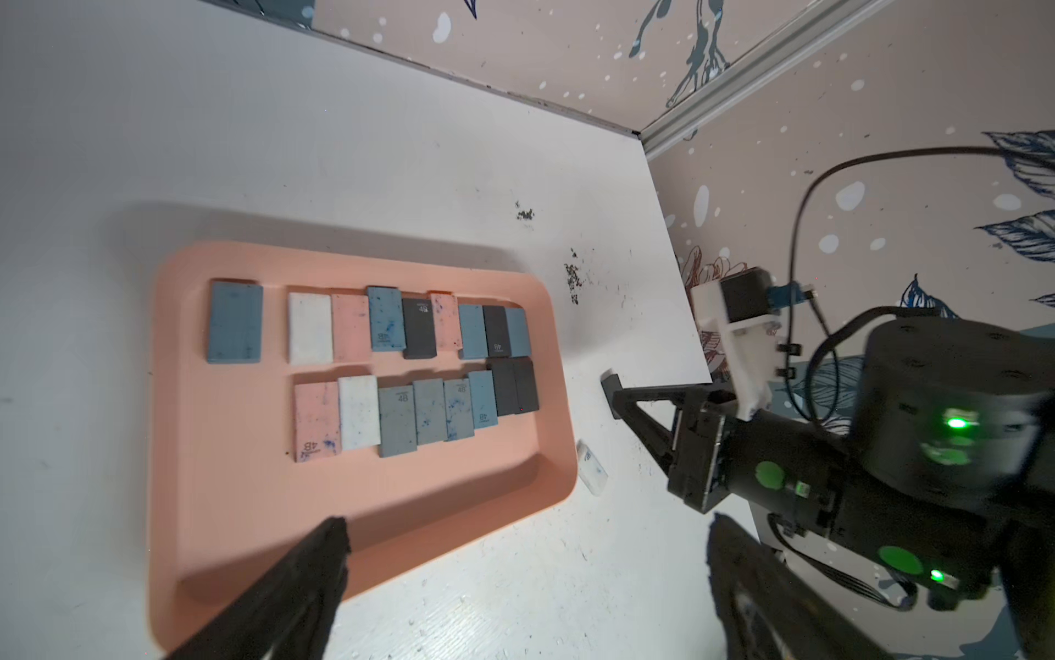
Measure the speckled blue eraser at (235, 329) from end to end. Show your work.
True span: about 4.5 cm
Edges: (233, 363), (238, 283)
Span in pixels = sqrt((238 - 233)^2 + (363 - 283)^2) = 80 px
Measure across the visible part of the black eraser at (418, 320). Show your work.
True span: about 4.5 cm
Edges: (418, 299), (420, 359)
Span in pixels = sqrt((420 - 418)^2 + (359 - 299)^2) = 60 px
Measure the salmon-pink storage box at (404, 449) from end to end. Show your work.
True span: about 28.1 cm
Edges: (151, 445), (575, 452)
Span in pixels = sqrt((575 - 151)^2 + (452 - 445)^2) = 424 px
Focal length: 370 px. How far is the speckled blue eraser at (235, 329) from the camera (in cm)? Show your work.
Depth = focal length * true span / span in pixels = 370 * 4.5 / 80 = 20.8 cm
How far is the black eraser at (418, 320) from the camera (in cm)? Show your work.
Depth = focal length * true span / span in pixels = 370 * 4.5 / 60 = 27.8 cm
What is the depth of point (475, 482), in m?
0.305
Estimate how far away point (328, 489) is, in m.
0.238
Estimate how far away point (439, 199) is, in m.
0.347
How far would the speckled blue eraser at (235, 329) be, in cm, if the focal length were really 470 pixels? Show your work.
Depth = focal length * true span / span in pixels = 470 * 4.5 / 80 = 26.4 cm
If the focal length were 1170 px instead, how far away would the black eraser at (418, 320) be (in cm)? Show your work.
Depth = focal length * true span / span in pixels = 1170 * 4.5 / 60 = 87.8 cm
